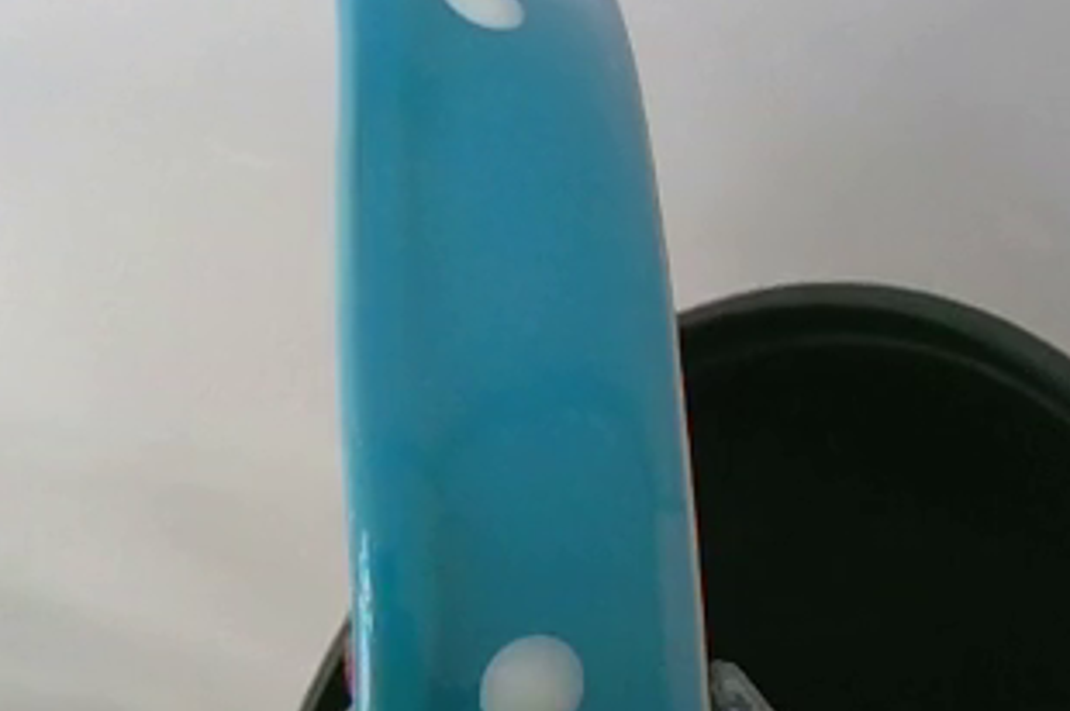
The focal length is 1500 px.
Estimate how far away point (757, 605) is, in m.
0.351
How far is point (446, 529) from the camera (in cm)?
10.4
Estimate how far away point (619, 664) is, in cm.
10.6
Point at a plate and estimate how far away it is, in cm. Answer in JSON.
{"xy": [522, 581], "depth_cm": 10.5}
